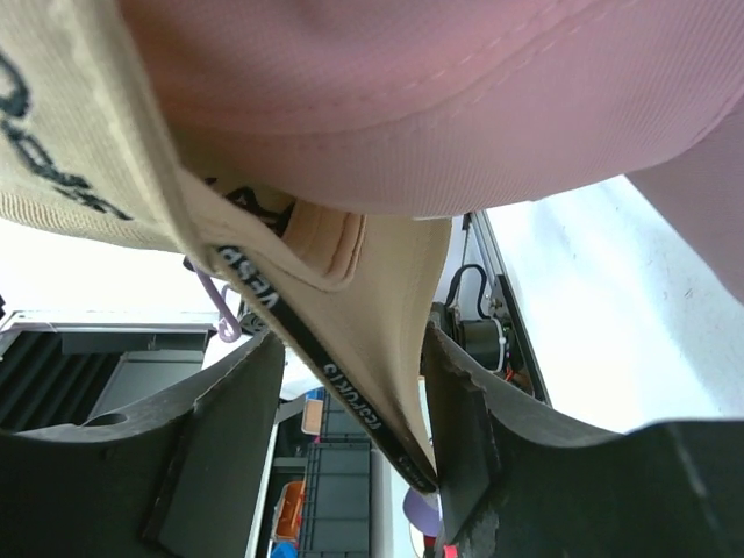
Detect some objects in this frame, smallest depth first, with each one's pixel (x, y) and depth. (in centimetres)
1. purple round object: [417, 509], 129.3 cm
2. gray plastic crate: [336, 510], 228.9 cm
3. orange plastic bin: [287, 515], 230.8 cm
4. gray plastic crate: [337, 424], 264.4 cm

